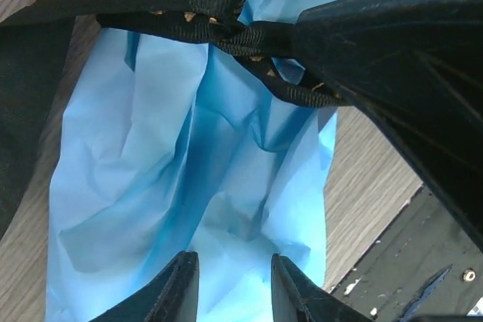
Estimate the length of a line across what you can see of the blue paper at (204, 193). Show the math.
Actual size ≈ 9.5 cm
Edge pixels: (51, 182), (322, 203)
Size in pixels = sqrt((322 - 51)^2 + (203 - 182)^2) = 272 px
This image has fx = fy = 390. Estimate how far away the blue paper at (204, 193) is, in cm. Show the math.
Depth = focal length * actual size / size in pixels = 390 * 9.5 / 272 = 13.6 cm
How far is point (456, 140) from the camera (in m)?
0.085
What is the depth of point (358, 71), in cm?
9.0
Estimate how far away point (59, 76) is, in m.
0.163
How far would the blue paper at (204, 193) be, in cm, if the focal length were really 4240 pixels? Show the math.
Depth = focal length * actual size / size in pixels = 4240 * 9.5 / 272 = 148.1 cm
